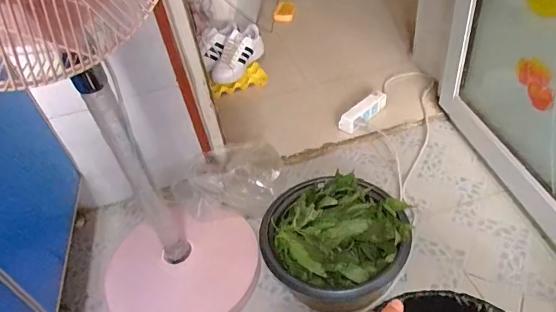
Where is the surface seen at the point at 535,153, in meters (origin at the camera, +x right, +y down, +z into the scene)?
(0.538, -0.005, 0.830)

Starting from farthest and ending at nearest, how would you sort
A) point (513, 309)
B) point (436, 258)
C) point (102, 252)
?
point (102, 252) > point (436, 258) > point (513, 309)

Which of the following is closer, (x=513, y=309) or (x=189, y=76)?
(x=513, y=309)

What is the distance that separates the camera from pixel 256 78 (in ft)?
4.596

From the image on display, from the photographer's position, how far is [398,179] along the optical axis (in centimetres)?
98.4

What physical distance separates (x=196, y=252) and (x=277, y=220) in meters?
0.184

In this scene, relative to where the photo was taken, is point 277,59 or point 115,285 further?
point 277,59

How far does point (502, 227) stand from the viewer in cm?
87.1

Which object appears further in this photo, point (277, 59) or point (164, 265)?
point (277, 59)

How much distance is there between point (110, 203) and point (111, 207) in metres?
0.049

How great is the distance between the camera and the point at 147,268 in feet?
2.742

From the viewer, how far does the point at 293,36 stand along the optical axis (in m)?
1.634

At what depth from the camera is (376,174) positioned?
103.1cm

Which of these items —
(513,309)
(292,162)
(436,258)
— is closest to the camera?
(513,309)

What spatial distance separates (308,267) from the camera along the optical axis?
69.3cm

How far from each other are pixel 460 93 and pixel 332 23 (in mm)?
791

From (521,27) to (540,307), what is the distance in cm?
53.7

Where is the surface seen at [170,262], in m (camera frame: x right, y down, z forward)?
(-0.222, 0.219, 0.825)

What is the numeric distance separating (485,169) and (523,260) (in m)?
0.265

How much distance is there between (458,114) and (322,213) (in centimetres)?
58.2

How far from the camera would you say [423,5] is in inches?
49.87

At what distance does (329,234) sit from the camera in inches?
28.47

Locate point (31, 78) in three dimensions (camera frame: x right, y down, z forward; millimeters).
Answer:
(-240, -75, 394)
